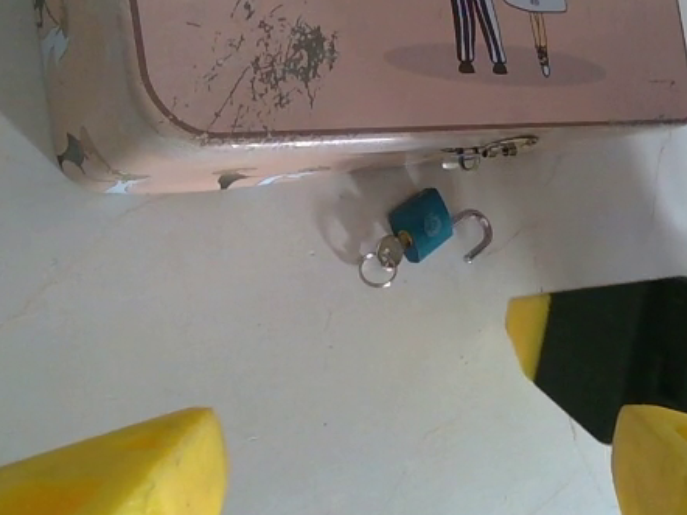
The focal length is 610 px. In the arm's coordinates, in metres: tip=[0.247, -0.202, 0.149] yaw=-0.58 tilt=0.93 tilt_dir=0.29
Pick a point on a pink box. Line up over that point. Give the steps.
Pink box: pixel (263, 10)
Spot straight below the gripper: (145, 380)
Gap right in the image: about -0.008 m, after correcting for the viewing angle (in raw pixels, the point is right of the landing spot)
Gap up in the image: about 0.088 m
Image right, in the arm's axes = (cos(yaw), sin(yaw)) = (cos(-0.58), sin(-0.58)) = (0.836, -0.548)
Image up, in the arm's axes = (-sin(yaw), cos(yaw)) = (0.548, 0.836)
Move = gap right * image right + gap up * image up = -0.008 * (0.836, -0.548) + 0.088 * (0.548, 0.836) = (0.042, 0.078) m
New position = tip + move = (0.247, -0.202) + (0.042, 0.078) = (0.289, -0.124) m
Length of the move = sqrt(0.042^2 + 0.078^2) = 0.089 m
Lined up before the move (within 0.02 m)? 0.089 >= 0.02, so no
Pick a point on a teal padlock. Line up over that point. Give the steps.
Teal padlock: pixel (423, 223)
Spot straight below the gripper: (145, 380)
Gap right in the image: about 0.105 m
Gap up in the image: about 0.060 m
Image right, in the arm's axes = (cos(yaw), sin(yaw)) = (cos(-0.58), sin(-0.58)) = (0.836, -0.548)
Image up, in the arm's axes = (-sin(yaw), cos(yaw)) = (0.548, 0.836)
Move = gap right * image right + gap up * image up = 0.105 * (0.836, -0.548) + 0.060 * (0.548, 0.836) = (0.121, -0.007) m
New position = tip + move = (0.247, -0.202) + (0.121, -0.007) = (0.368, -0.209) m
Length of the move = sqrt(0.121^2 + (-0.007)^2) = 0.121 m
Lined up before the move (within 0.02 m)? 0.121 >= 0.02, so no
